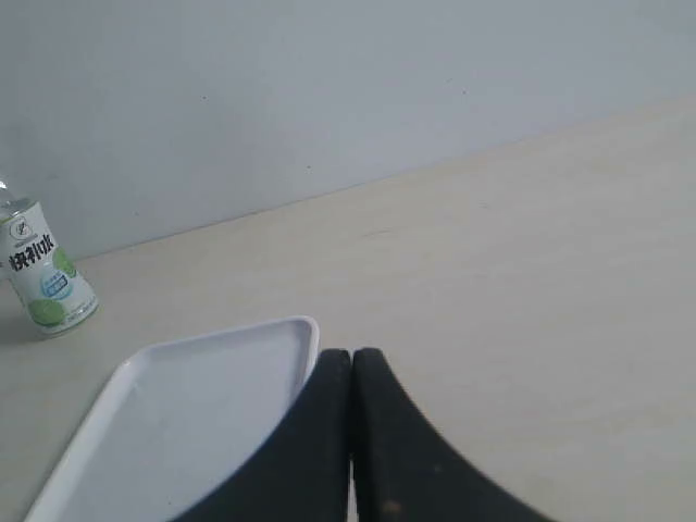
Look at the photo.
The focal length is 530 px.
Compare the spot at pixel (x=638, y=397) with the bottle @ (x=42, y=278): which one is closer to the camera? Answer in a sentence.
Of the spot at pixel (x=638, y=397) and the bottle @ (x=42, y=278), the one in front from the camera's view is the spot at pixel (x=638, y=397).
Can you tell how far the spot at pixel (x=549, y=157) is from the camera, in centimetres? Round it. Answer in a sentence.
Along the camera's viewing axis, the spot at pixel (x=549, y=157) is 62 cm out.
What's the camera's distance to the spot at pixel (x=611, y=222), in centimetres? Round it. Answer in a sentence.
Measured from the camera, the spot at pixel (x=611, y=222) is 48 cm away.
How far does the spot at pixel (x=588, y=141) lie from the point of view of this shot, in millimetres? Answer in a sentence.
From the viewpoint of this photo, the spot at pixel (x=588, y=141) is 625 mm away.
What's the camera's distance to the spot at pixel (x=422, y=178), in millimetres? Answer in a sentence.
The depth of the spot at pixel (x=422, y=178) is 670 mm.
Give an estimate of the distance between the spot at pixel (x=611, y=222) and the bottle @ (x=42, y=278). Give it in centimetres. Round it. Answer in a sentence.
From the spot at pixel (x=611, y=222) to the bottle @ (x=42, y=278) it is 56 cm.
